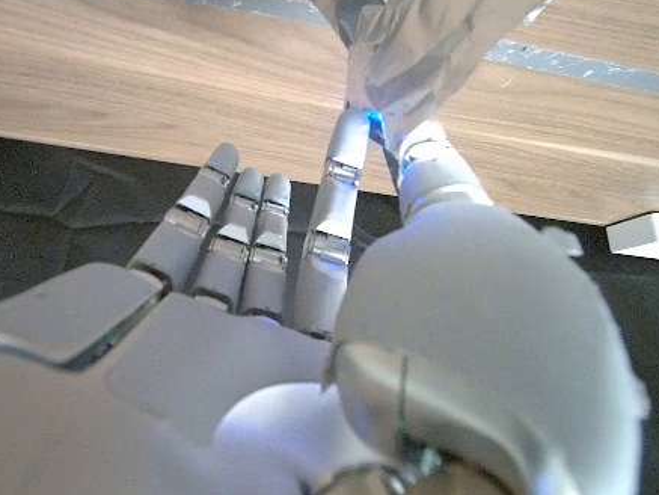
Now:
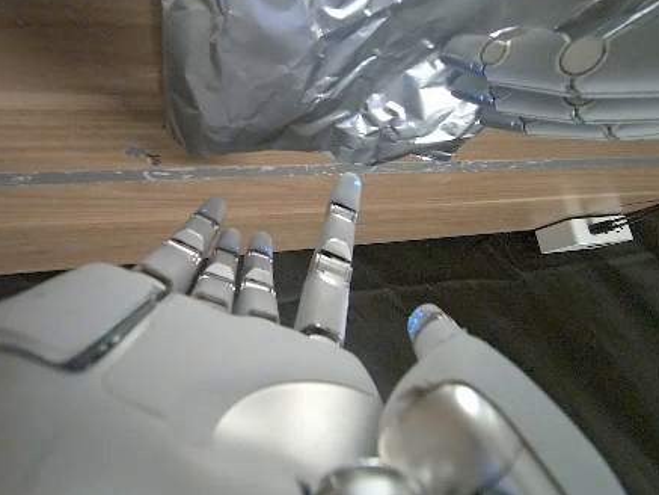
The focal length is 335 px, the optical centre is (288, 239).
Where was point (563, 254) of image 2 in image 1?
[639, 260]
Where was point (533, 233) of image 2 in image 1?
[602, 228]
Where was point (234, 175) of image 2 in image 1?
[282, 13]
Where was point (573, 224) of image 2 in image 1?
[655, 219]
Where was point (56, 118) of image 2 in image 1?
out of view
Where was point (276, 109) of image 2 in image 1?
out of view
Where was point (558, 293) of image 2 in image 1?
[627, 301]
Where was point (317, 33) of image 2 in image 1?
out of view
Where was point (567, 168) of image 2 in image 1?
[657, 94]
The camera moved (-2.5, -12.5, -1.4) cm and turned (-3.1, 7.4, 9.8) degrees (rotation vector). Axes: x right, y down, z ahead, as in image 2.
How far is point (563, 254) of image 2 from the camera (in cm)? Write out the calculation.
In image 1: (639, 260)
Lens distortion: small
With the camera's turn undone = (639, 260) rotated by (3.1, -7.4, -9.8) degrees = (557, 191)
Parallax in y = 191 − 254 = -63 px
Pixels from centre = 191 − 239 = -48 px
Depth = (focal length × move down − pixels from centre × move ahead) ÷ parallax = (335 × (-12.5) − (-48) × (-1.4)) ÷ (-63) = (-4187.5 − 67.2) ÷ (-63) = -4254.7 ÷ (-63) = 67.5 cm
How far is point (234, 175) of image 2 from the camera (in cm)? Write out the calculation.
In image 1: (282, 13)
Lens distortion: small, but non-square pixels can throw off triangulation
Estimated depth ≈ 26.2 cm
